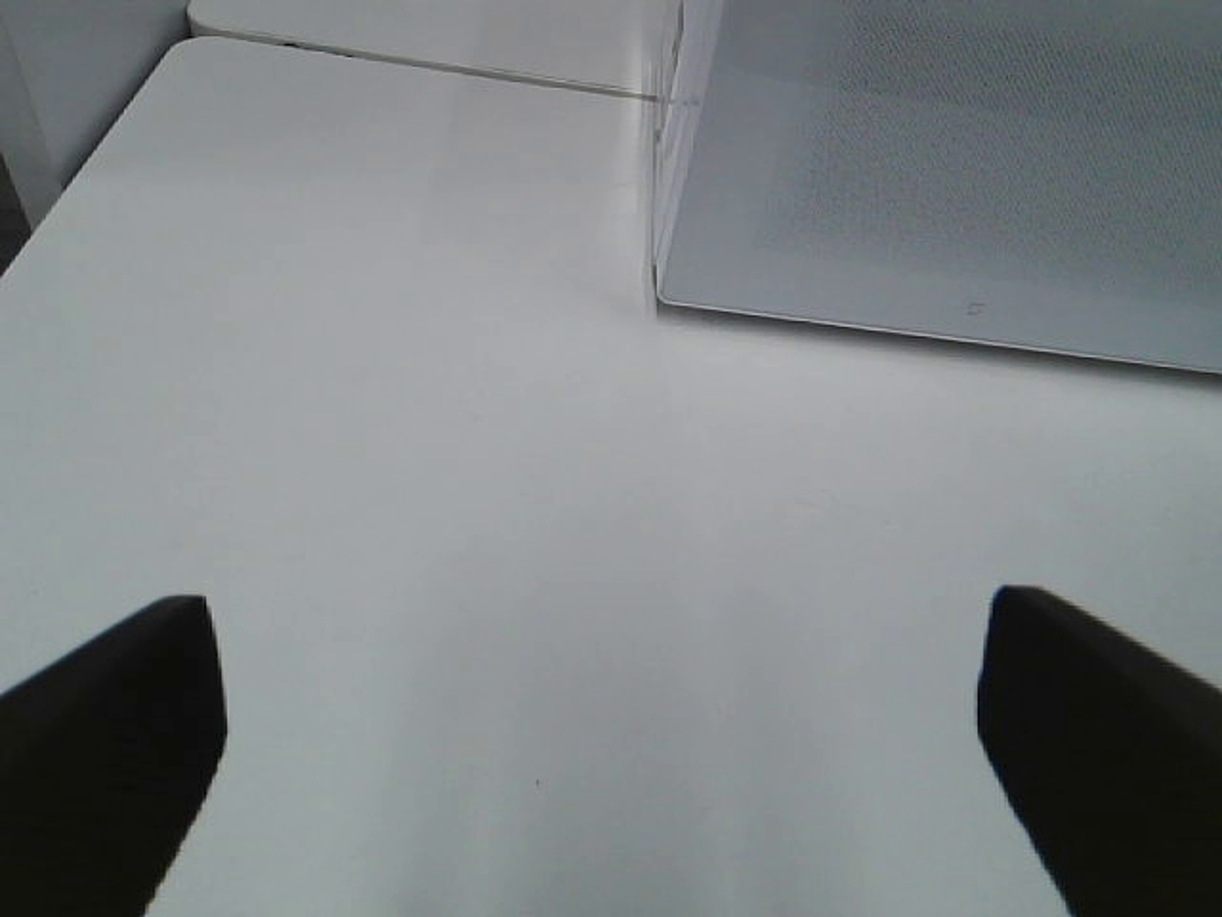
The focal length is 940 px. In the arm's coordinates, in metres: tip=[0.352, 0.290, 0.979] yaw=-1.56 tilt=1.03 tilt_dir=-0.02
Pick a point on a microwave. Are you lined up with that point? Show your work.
Microwave: pixel (955, 172)
Where the gripper would land if lowered vertically: below the picture
Error right in the picture ≈ 0.169 m
Error up in the picture ≈ 0.303 m
Picture right, in the arm's axes = (cos(yaw), sin(yaw)) = (cos(-1.56), sin(-1.56)) = (0.011, -1.000)
Picture up, in the arm's axes = (-sin(yaw), cos(yaw)) = (1.000, 0.011)
Move = error right × picture right + error up × picture up = 0.169 × (0.011, -1.000) + 0.303 × (1.000, 0.011) = (0.305, -0.166) m
Target = tip + move = (0.352, 0.290) + (0.305, -0.166) = (0.657, 0.124) m
Distance to move = √(0.305² + (-0.166)²) = 0.347 m
Lined up (within 0.02 m)? 0.347 ≥ 0.02, so no
